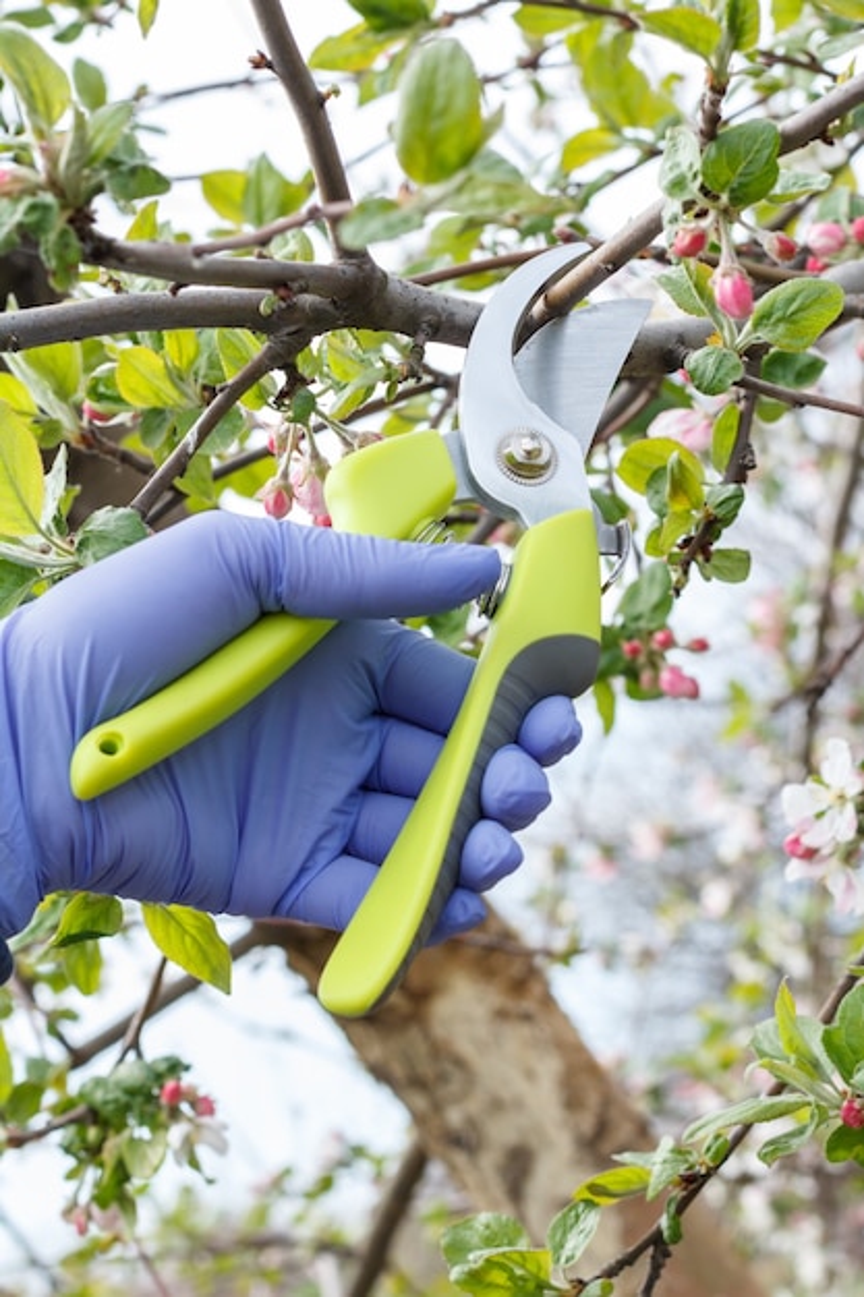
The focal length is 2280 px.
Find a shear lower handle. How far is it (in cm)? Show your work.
Position in the image: (483, 726)
Edges: (342, 1016), (591, 514)
Apparent size = √((591 - 342)² + (1016 - 514)²) = 560 px
Physical size ≈ 14.0 cm
Depth = focal length × physical size / apparent size = 2280 × 14.0 / 560 = 57.0 cm
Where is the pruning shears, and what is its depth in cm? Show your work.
Position in the image: (525, 606)
Edges: (320, 997), (581, 245)
Apparent size = √((581 - 320)² + (997 - 245)²) = 796 px
Physical size ≈ 20.2 cm
Depth = focal length × physical size / apparent size = 2280 × 20.2 / 796 = 57.9 cm
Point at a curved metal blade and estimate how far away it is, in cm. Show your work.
Position in the image: (539, 390)
Edges: (510, 514), (574, 245)
Apparent size = √((574 - 510)² + (514 - 245)²) = 277 px
Physical size ≈ 7.4 cm
Depth = focal length × physical size / apparent size = 2280 × 7.4 / 277 = 60.9 cm
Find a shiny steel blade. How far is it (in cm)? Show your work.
Position in the image: (581, 363)
Edges: (548, 413), (622, 299)
Apparent size = √((622 - 548)² + (413 - 299)²) = 136 px
Physical size ≈ 3.7 cm
Depth = focal length × physical size / apparent size = 2280 × 3.7 / 136 = 62.0 cm
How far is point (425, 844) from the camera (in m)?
0.554
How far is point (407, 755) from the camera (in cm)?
62.3
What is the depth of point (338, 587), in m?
0.558
